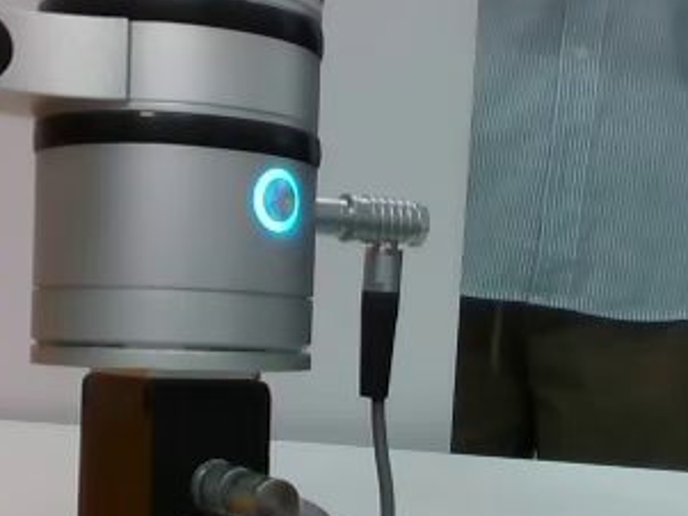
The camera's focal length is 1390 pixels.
> Does the point at [259, 339] lie farther from the camera than the point at [650, 286]?
no
> Work out how far the point at [549, 297] is from the camera's viewpoint. Use a full sentence.
Seen from the camera, the point at [549, 297] lies at a depth of 113.3 cm.
> What distance is there between the person at pixel [680, 142] and the point at [325, 437]? Reply in plain English.
Straight-line distance, the person at pixel [680, 142] to the point at [325, 437]: 43.7 cm.
> How far does the camera sit from the person at pixel [680, 142]? Use a full sentence.
The person at pixel [680, 142] has a depth from the camera of 109.6 cm.
> how far away is the point at [659, 510] from the camera in this shot
Use a full sentence.
The photo places the point at [659, 510] at a depth of 70.1 cm.
> What's the camera's distance to the point at [8, 199]? Use a full sentence.
Relative to the camera, the point at [8, 199] sits at a depth of 80.6 cm.
> From the viewpoint of this shot, is the point at [666, 382] under 200 cm away?
yes
> what depth is the point at [325, 437] at
Tell me briefly.
The scene depth at the point at [325, 437] is 82.1 cm.
